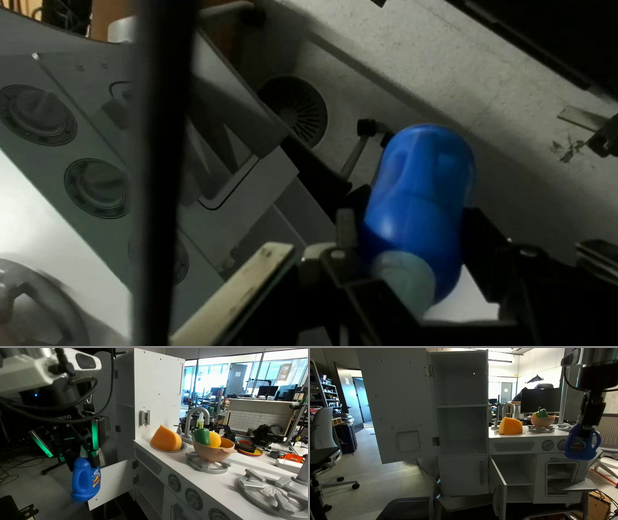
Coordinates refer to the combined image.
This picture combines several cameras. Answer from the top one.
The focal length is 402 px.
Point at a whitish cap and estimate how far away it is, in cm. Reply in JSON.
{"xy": [405, 274], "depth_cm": 13.4}
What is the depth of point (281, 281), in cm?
11.3
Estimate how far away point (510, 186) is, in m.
1.129
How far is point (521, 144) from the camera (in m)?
1.084
